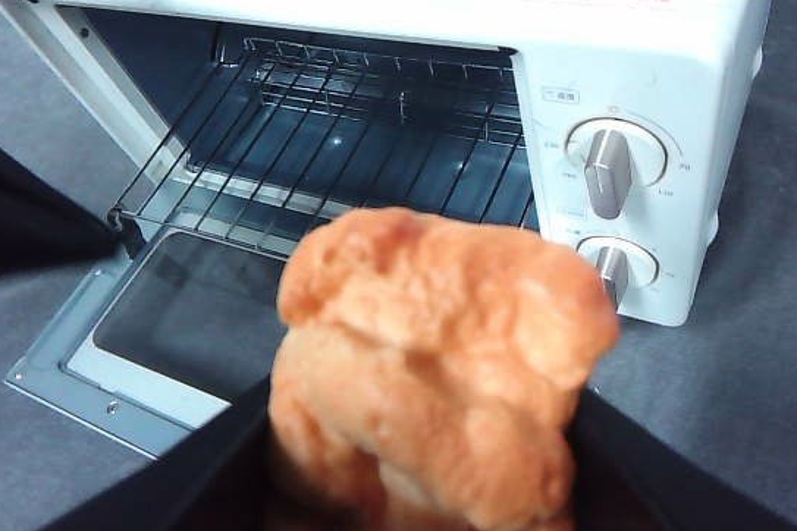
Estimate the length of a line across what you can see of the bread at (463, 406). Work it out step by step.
Actual size ≈ 4.5 cm
Opposite edges: (271, 390), (571, 416)
Size in pixels = √((571 − 271)² + (416 − 390)²) = 301 px
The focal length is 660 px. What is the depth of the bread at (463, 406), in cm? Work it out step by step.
Depth = focal length × actual size ÷ size in pixels = 660 × 4.5 ÷ 301 = 9.9 cm
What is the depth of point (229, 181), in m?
0.446
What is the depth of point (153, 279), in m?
0.483
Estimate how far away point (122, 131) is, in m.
0.428
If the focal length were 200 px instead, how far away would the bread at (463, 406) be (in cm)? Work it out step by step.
Depth = focal length × actual size ÷ size in pixels = 200 × 4.5 ÷ 301 = 3.0 cm
